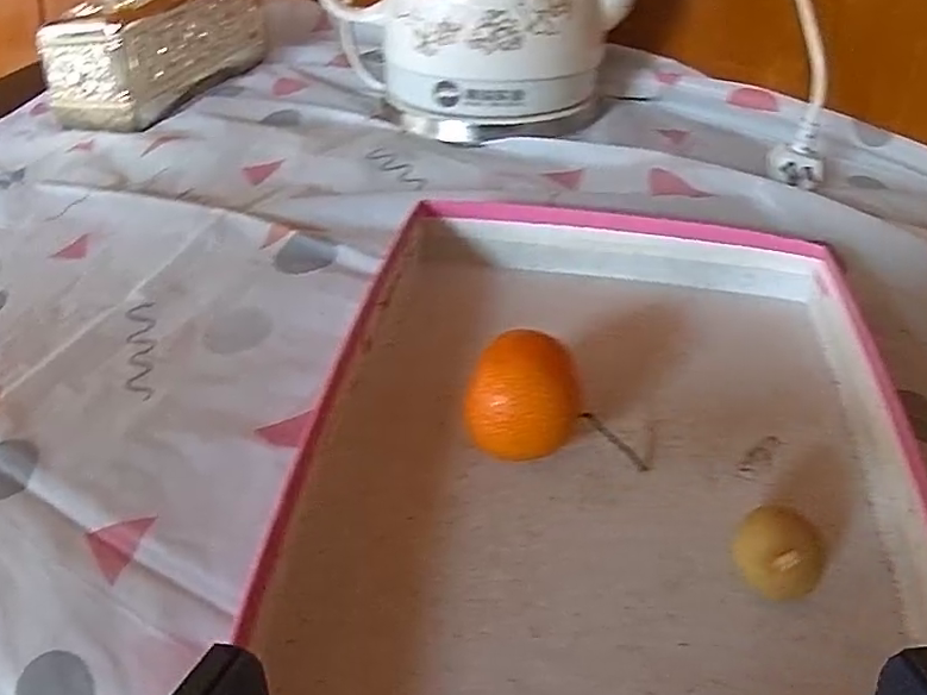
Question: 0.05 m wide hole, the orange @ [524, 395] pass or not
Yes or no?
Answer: Yes

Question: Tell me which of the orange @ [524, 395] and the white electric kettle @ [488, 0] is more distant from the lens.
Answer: The white electric kettle, it's more distant.

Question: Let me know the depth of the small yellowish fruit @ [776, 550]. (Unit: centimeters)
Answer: Approximately 20.1 cm.

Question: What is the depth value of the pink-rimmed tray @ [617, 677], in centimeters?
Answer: Roughly 18.9 cm.

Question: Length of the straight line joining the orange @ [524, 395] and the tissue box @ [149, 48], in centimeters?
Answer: I get 45.5 cm.

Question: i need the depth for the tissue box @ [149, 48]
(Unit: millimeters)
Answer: Depth: 420 mm.

